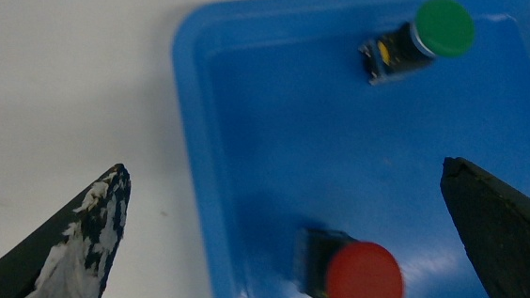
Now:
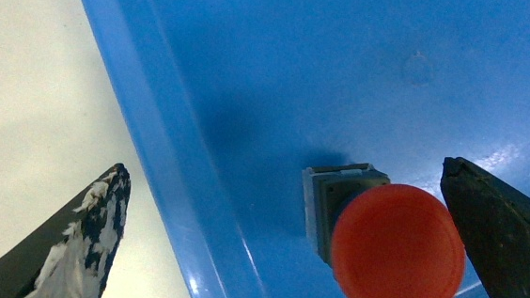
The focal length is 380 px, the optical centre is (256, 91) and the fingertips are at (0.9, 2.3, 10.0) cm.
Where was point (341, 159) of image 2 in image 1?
[325, 226]
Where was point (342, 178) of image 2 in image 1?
[328, 237]
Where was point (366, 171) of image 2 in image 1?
[344, 235]
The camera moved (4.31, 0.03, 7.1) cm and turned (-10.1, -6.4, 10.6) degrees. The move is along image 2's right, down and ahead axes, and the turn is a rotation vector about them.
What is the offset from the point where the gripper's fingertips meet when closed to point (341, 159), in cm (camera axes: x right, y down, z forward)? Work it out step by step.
Same point in image 1: (325, 226)
Lens distortion: small
With the camera's turn undone = (325, 226) rotated by (10.1, 6.4, -10.6) degrees = (383, 139)
Disparity in x = 383 - 341 = 42 px
Pixels from centre = 383 - 256 = 127 px
Depth = (focal length * move right - pixels from centre * move ahead) / disparity = (380 * 4.31 - 127 * 7.1) / 42 = (1637.8 - 901.7) / 42 = 736.1 / 42 = 17.5 cm
Right of the camera = (x - centre x) * depth / focal length = (341 - 256) * 17.5 / 380 = 3.9 cm
Down from the camera = (y - centre y) * depth / focal length = (159 - 91) * 17.5 / 380 = 3.1 cm
Offset = (right, down, depth) - fingertips = (3.9, 3.1, 17.5) - (0.9, 2.3, 10.0) = (3.0, 0.8, 7.5) cm
If I closed now, would that point be between the fingertips? no
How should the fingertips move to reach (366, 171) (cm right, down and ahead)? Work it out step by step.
Same point in image 1: (344, 235)
Lens distortion: small
With the camera's turn undone = (344, 235) rotated by (10.1, 6.4, -10.6) degrees = (404, 145)
Disparity in x = 404 - 366 = 38 px
Pixels from centre = 404 - 256 = 148 px
Depth = (focal length * move right - pixels from centre * move ahead) / disparity = (380 * 4.31 - 148 * 7.1) / 38 = (1637.8 - 1050.8) / 38 = 587 / 38 = 15.4 cm
Right of the camera = (x - centre x) * depth / focal length = (366 - 256) * 15.4 / 380 = 4.5 cm
Down from the camera = (y - centre y) * depth / focal length = (171 - 91) * 15.4 / 380 = 3.2 cm
Offset = (right, down, depth) - fingertips = (4.5, 3.2, 15.4) - (0.9, 2.3, 10.0) = (3.6, 0.9, 5.4) cm
If I closed now, would that point be between the fingertips? no
